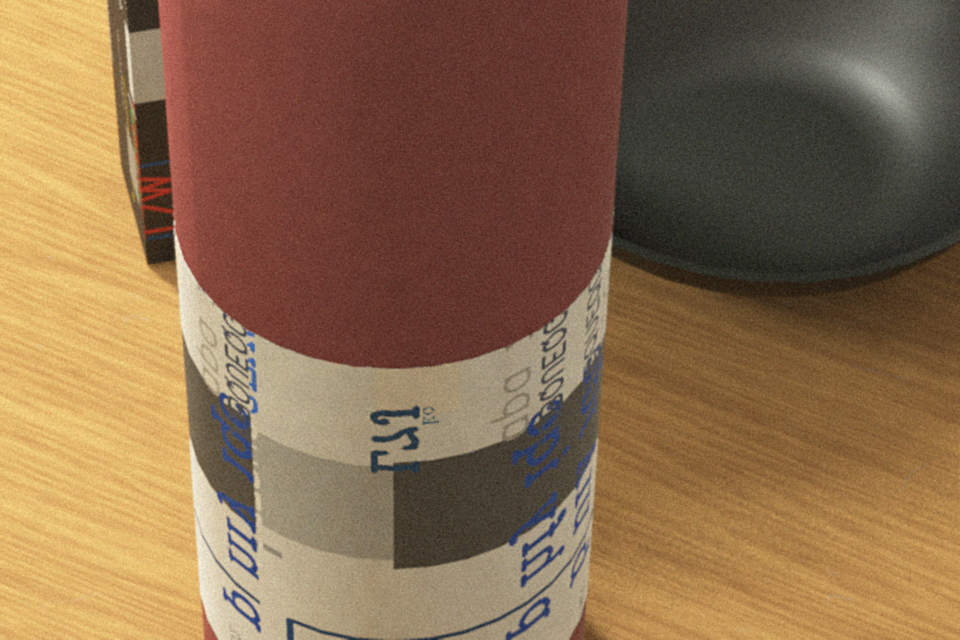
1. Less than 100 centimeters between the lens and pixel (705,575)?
yes
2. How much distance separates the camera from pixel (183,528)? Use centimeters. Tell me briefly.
The camera is 78.9 centimeters from pixel (183,528).
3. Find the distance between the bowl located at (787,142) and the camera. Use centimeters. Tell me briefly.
About 88.0 centimeters from the camera.
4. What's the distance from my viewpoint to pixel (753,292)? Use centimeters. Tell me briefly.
Around 80.8 centimeters.
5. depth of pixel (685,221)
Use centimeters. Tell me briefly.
85.9 centimeters, roughly.
